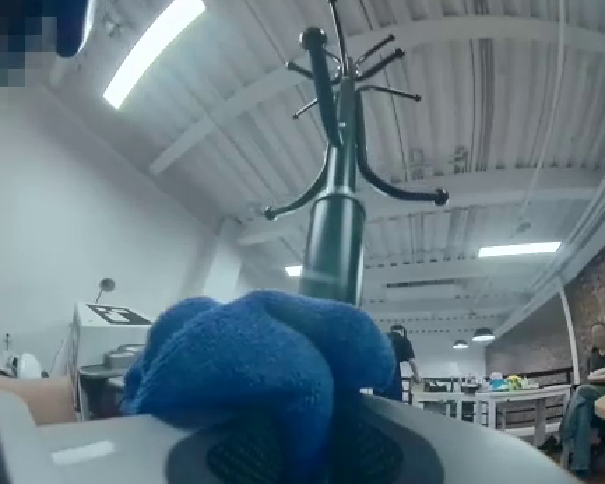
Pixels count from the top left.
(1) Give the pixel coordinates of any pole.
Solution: column 333, row 245
